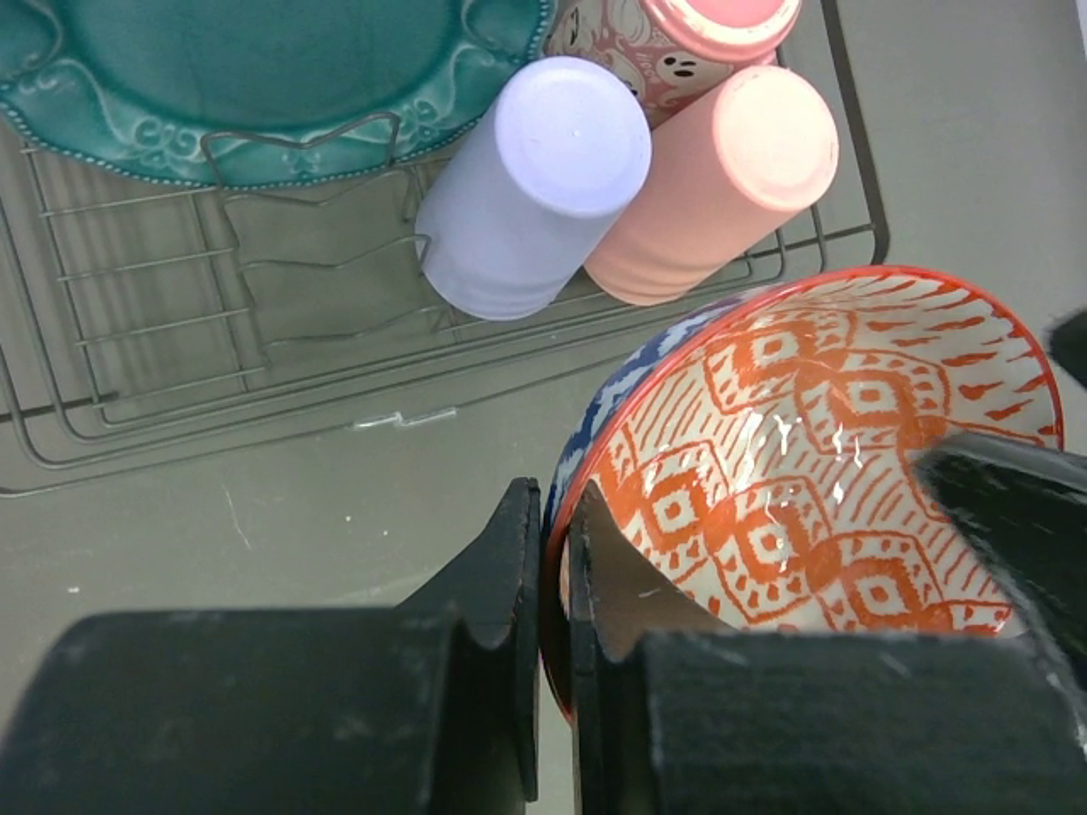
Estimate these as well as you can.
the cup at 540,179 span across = 6.4 cm
